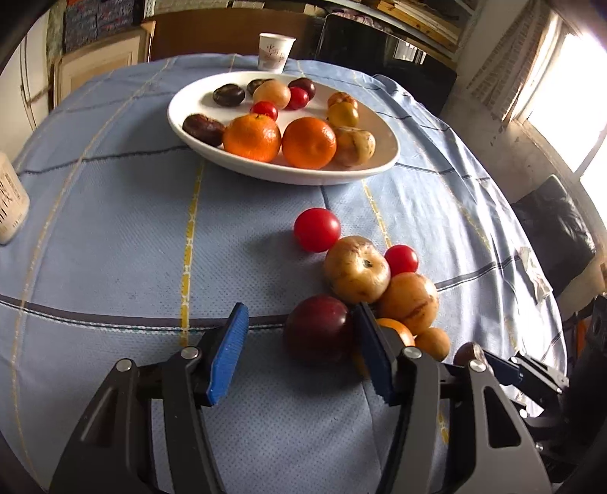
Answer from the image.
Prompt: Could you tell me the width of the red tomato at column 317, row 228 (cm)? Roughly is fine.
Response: Approx. 3 cm

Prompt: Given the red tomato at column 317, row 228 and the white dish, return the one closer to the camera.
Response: The red tomato

